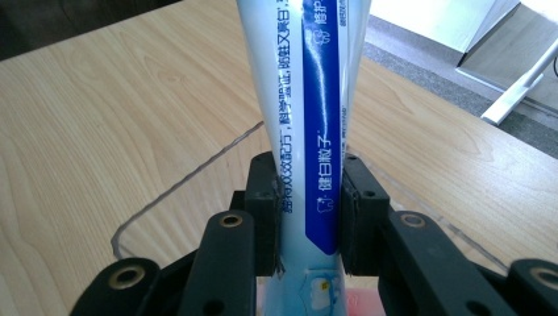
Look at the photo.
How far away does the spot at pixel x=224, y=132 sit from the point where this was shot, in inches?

10.8 in

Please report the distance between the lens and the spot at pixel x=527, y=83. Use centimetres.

118.4 cm

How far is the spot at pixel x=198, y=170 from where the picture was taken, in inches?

9.7 in

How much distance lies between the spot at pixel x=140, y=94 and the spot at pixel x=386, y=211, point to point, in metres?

0.304 m

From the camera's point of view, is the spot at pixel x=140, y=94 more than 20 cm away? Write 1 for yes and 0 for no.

1

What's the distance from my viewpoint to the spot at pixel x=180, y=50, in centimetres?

35.9 cm

